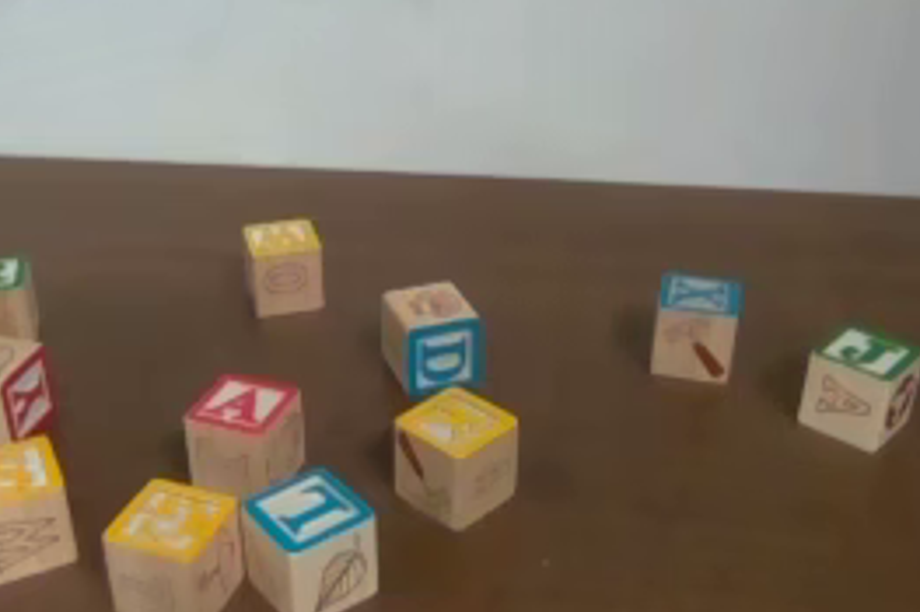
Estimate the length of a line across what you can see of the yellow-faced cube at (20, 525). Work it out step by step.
Actual span ≈ 4.0 cm
Opposite edges: (1, 450), (32, 572)
Span in the image = √((32 - 1)² + (572 - 450)²) = 126 px
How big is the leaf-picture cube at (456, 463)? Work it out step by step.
Actual span ≈ 4.7 cm
Opposite edges: (456, 389), (456, 529)
Span in the image = 529 - 389 = 140 px
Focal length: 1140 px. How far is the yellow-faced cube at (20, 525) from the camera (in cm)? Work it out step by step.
Distance from the camera = focal length × actual span / span in the image = 1140 × 4.0 / 126 = 36.2 cm
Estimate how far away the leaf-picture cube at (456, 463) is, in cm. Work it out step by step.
Distance from the camera = focal length × actual span / span in the image = 1140 × 4.7 / 140 = 38.3 cm
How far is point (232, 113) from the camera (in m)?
0.647
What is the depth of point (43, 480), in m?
0.357
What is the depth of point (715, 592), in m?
0.349
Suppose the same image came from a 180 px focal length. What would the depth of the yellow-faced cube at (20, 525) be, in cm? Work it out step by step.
Distance from the camera = focal length × actual span / span in the image = 180 × 4.0 / 126 = 5.7 cm
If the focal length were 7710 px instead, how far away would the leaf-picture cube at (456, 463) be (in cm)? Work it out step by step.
Distance from the camera = focal length × actual span / span in the image = 7710 × 4.7 / 140 = 258.8 cm
